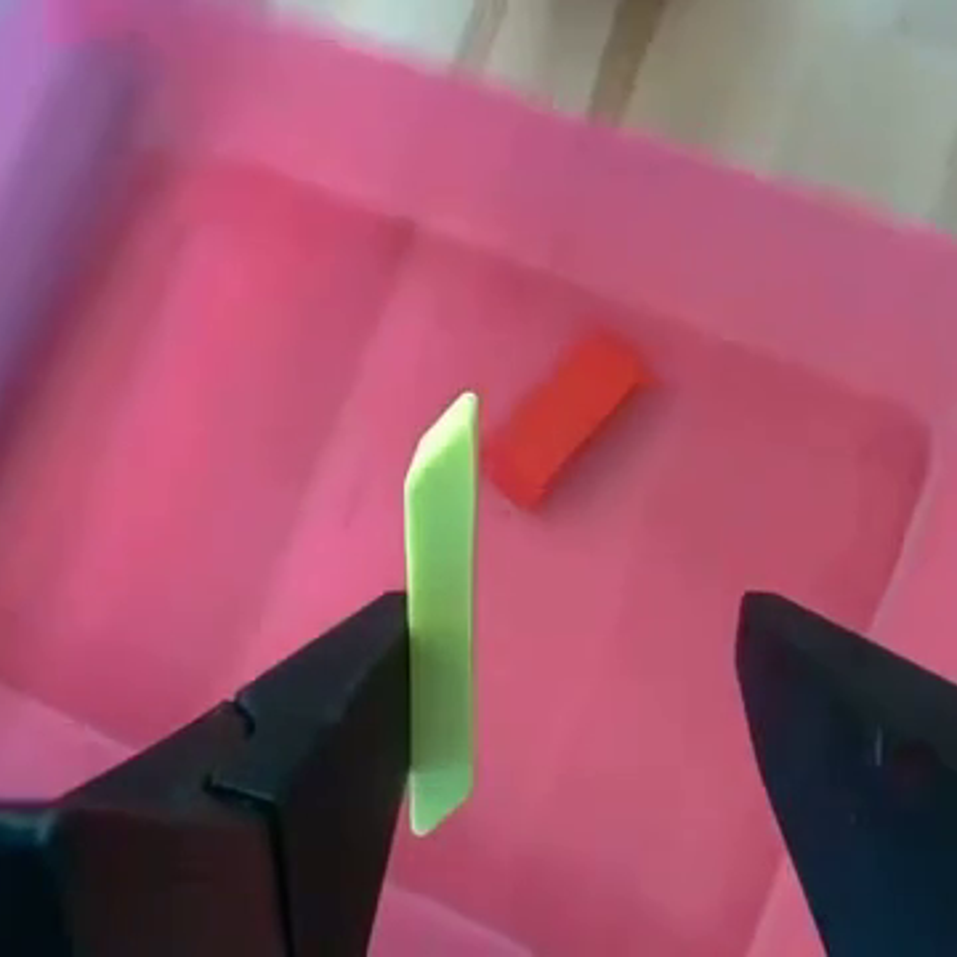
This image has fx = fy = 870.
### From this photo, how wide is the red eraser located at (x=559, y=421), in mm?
21 mm

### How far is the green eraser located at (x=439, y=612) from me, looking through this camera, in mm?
96 mm

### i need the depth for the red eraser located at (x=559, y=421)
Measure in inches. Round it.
9 in

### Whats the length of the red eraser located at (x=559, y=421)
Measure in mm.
53 mm

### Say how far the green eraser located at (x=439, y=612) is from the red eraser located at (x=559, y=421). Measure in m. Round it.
0.14 m

